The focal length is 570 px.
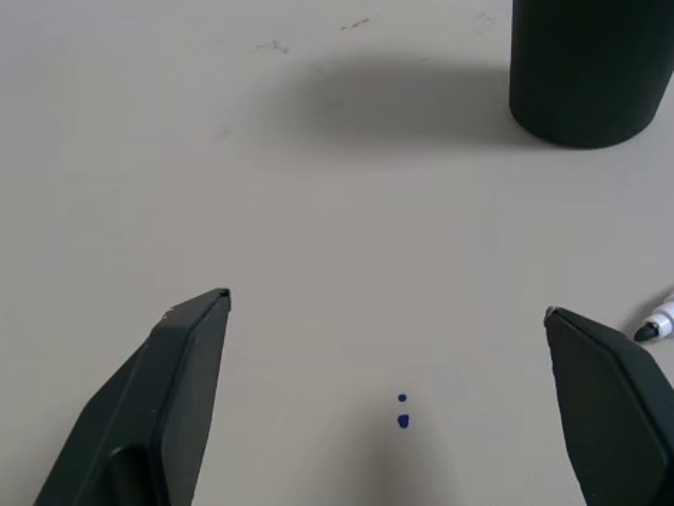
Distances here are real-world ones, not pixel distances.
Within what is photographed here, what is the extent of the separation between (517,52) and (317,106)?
11.1 cm

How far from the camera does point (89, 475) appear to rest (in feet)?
0.23

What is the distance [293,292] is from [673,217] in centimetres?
14.7

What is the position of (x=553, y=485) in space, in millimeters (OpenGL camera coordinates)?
(61, -65, -153)

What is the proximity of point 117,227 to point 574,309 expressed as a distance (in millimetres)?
202

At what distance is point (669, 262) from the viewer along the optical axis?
19.9cm

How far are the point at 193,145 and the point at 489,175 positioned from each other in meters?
0.15

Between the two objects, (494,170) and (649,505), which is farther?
(494,170)

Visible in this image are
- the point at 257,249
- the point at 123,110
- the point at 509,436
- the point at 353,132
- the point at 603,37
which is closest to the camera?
the point at 509,436

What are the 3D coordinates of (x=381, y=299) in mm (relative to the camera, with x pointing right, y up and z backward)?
(17, -18, -210)

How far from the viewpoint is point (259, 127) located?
301 mm

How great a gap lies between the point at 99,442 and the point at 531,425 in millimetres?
132

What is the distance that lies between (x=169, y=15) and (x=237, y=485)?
14.43 inches

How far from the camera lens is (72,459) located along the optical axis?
0.07m

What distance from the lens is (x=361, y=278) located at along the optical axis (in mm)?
219

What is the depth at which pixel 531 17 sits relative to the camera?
0.21m

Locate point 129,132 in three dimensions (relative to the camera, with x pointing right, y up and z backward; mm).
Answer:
(-117, 68, -322)

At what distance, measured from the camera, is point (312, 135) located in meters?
0.29

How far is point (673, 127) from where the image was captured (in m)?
0.25

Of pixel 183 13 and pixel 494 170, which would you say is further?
pixel 183 13

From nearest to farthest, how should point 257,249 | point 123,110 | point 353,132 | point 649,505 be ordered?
point 649,505 → point 257,249 → point 353,132 → point 123,110

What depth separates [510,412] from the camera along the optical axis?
17.0 cm

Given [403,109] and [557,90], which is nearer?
[557,90]
